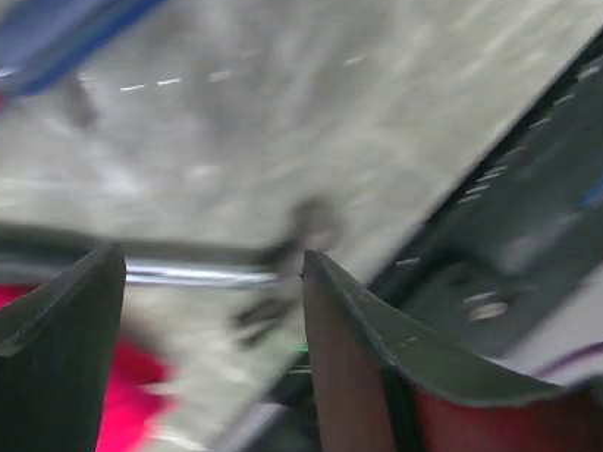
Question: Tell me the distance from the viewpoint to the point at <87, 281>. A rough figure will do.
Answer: 11 cm

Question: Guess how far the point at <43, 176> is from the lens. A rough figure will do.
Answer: 17 cm

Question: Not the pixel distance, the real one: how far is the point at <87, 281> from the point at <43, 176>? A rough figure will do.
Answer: 7 cm

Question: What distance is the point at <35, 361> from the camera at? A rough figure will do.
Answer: 8 cm

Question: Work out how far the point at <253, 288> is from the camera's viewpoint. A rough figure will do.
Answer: 23 cm

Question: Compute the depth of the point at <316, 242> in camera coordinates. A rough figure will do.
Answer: 23 cm

